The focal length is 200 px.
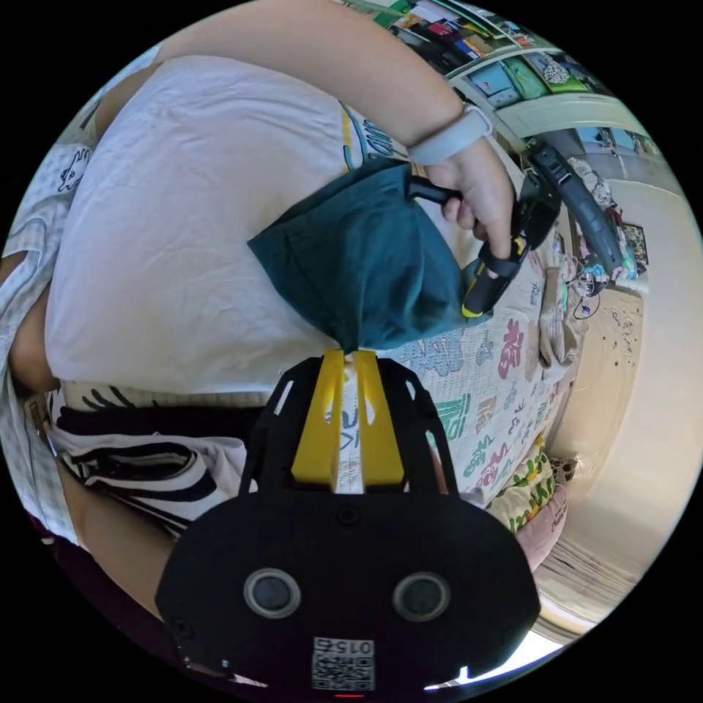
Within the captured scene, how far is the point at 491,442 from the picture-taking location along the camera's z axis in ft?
1.506

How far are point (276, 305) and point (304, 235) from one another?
2.86 inches

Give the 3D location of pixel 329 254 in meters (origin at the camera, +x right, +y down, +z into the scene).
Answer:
(-0.022, -0.097, 0.184)

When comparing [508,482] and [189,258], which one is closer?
[189,258]

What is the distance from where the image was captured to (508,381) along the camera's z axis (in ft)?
1.407

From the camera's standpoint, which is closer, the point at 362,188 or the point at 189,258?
the point at 189,258

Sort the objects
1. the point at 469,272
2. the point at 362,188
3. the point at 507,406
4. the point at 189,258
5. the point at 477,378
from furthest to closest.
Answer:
the point at 507,406, the point at 477,378, the point at 469,272, the point at 362,188, the point at 189,258

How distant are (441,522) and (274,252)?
0.694 feet

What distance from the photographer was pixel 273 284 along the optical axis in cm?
17.5

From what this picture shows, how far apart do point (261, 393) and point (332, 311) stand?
0.350 feet

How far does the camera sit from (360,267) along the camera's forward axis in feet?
0.627

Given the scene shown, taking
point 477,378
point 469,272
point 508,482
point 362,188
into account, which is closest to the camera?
point 362,188

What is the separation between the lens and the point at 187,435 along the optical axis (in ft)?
0.498

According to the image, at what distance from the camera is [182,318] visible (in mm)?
147

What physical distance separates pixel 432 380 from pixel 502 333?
237 mm

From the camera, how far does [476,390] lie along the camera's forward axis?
13.82 inches

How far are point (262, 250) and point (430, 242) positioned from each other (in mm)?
192

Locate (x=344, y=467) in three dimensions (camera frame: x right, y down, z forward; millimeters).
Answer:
(-10, 150, 252)

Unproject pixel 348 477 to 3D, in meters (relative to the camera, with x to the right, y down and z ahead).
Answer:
(-0.006, 0.169, 0.258)

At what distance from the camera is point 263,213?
15.5 centimetres

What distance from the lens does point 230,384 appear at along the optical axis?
0.579 ft

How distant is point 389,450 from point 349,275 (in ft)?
0.537

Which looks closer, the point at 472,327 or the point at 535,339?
the point at 472,327
